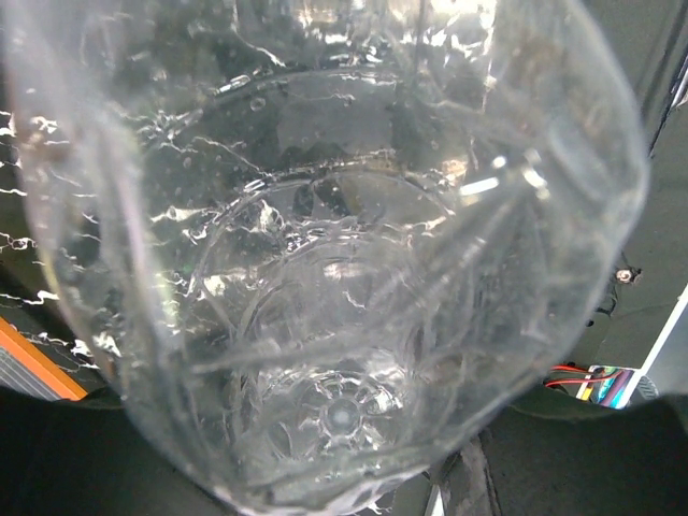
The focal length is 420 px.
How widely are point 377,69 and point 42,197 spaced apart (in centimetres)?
25.6

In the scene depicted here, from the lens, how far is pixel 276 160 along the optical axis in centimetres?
26.8

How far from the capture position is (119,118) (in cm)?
26.9

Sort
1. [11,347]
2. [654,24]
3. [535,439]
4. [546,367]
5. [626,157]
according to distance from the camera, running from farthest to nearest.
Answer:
[11,347], [546,367], [626,157], [654,24], [535,439]

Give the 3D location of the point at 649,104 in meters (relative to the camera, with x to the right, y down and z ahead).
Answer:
(0.174, -0.090, 0.237)

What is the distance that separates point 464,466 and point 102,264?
31.7 centimetres

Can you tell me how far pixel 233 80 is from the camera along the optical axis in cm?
25.1

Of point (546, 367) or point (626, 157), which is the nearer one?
point (626, 157)

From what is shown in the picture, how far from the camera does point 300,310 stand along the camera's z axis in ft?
0.917

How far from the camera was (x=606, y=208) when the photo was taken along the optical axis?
268 mm

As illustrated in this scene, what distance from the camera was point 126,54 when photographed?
250mm

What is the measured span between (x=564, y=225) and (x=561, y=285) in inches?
1.80

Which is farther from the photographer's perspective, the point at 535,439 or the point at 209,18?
the point at 209,18

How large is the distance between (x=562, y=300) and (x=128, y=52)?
0.330m

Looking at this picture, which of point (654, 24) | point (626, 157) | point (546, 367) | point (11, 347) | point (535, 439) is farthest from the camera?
point (11, 347)

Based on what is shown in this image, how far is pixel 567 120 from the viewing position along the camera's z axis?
24.8 centimetres

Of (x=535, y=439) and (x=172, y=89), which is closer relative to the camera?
(x=535, y=439)

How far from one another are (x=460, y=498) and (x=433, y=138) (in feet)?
0.710

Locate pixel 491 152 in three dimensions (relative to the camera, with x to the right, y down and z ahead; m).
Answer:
(0.092, -0.069, 0.262)

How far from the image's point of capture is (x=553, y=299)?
0.300 meters

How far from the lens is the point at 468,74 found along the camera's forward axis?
0.797ft

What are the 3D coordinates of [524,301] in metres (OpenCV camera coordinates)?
(0.128, 0.028, 0.299)

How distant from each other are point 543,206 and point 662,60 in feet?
0.320
